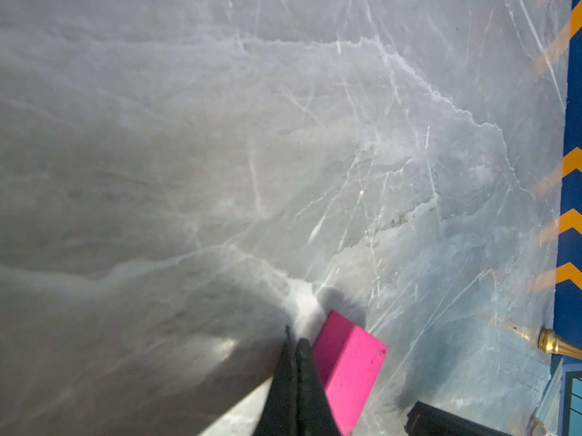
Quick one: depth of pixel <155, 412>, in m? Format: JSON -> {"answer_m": 0.077}
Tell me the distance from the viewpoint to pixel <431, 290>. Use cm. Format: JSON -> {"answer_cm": 15.6}
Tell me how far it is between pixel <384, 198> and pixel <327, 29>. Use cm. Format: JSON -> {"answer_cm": 7.3}
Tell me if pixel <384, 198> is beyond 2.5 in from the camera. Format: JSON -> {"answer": true}
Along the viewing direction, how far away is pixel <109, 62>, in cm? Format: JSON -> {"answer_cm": 6.1}
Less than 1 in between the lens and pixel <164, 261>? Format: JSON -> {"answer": false}
